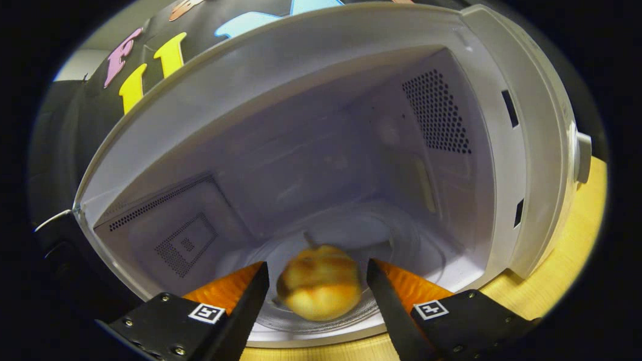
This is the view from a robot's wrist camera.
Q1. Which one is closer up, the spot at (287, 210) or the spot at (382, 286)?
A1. the spot at (382, 286)

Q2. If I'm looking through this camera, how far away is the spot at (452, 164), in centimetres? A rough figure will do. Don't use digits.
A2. eleven centimetres

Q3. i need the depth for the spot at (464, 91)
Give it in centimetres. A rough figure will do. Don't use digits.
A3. seven centimetres

